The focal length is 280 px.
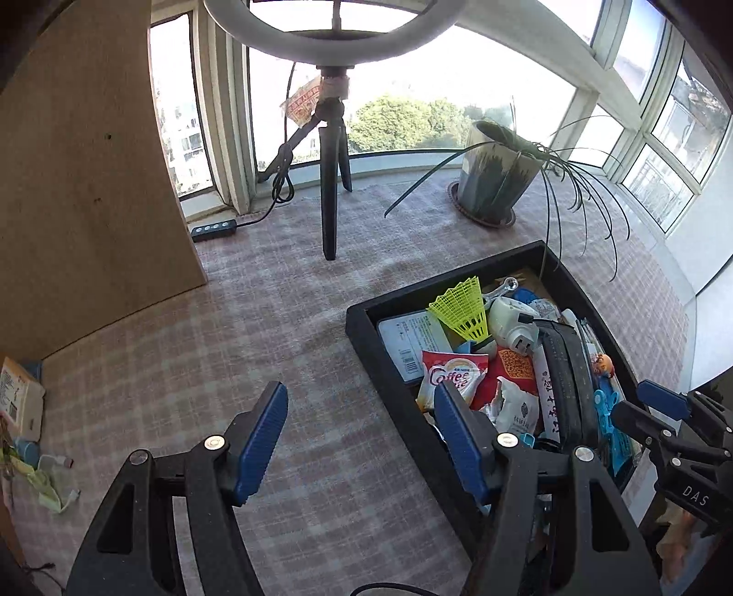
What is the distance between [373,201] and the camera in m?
0.408

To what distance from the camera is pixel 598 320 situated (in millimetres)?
281

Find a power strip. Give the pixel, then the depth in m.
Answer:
[213,229], 0.326 m

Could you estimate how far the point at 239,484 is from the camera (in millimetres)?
60

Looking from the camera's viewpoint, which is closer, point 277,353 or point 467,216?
point 277,353

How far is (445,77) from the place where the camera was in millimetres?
359

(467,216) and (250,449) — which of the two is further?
(467,216)

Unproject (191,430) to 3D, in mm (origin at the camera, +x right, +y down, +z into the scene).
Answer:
(-161, 113, 213)

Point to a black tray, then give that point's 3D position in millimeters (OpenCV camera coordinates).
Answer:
[362,328], at (0, 15, 239)

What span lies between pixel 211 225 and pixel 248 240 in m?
0.062

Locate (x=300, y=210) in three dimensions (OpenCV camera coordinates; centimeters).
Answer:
(-8.8, -14.2, 37.6)

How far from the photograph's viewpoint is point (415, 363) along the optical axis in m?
0.250

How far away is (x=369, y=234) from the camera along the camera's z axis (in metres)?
0.368

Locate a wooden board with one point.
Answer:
(83, 184)

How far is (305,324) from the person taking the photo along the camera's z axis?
11.26 inches

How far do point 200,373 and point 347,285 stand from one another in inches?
7.33

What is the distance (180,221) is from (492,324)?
1.116 feet

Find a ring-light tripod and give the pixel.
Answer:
(332, 184)

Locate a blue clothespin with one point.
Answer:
(607, 408)

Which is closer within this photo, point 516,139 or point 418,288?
point 418,288

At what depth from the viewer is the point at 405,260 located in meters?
0.348

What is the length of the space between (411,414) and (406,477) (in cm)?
7.0
